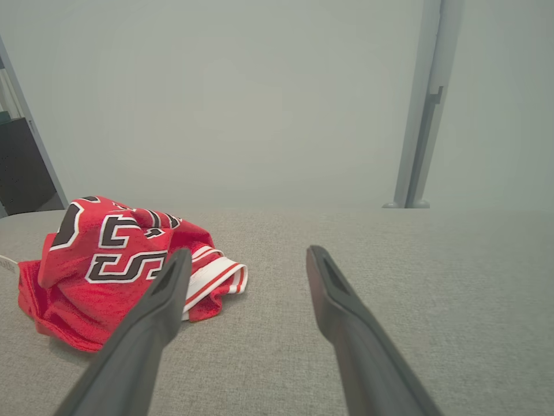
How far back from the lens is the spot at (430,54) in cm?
60.8
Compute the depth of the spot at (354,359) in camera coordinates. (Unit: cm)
6.9
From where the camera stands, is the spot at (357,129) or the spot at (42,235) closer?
spot at (42,235)
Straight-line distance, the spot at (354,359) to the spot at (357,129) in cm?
66.8
